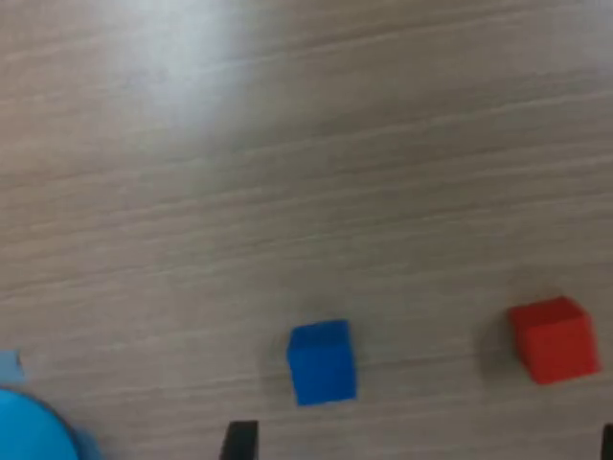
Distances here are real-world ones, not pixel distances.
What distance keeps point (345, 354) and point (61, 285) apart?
0.438ft

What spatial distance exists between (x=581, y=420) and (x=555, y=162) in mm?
116

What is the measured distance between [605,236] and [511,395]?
0.081 meters

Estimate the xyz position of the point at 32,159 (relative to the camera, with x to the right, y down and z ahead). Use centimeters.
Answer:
(-12.0, -3.2, 26.0)

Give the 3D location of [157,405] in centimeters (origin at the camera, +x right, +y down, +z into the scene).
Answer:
(-7.0, 8.2, 27.7)

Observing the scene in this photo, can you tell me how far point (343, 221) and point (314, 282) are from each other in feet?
0.099

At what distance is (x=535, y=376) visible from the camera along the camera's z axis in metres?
0.235

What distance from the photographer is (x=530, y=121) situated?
243 mm

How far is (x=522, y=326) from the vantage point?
0.238m

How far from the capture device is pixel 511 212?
25.0 cm

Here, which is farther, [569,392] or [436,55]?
[569,392]

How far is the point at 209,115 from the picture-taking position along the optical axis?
0.824 feet

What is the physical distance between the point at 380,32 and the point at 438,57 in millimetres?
26

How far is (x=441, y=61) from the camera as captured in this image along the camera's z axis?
0.790ft

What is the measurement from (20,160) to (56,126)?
0.023 meters

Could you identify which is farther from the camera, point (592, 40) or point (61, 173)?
point (61, 173)

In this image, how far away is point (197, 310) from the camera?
0.268 meters

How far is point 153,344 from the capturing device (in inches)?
10.71

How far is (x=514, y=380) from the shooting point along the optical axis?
263 millimetres

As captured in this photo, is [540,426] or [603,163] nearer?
[603,163]

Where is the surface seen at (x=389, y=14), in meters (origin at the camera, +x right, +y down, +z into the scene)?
(0.034, -0.088, 0.239)
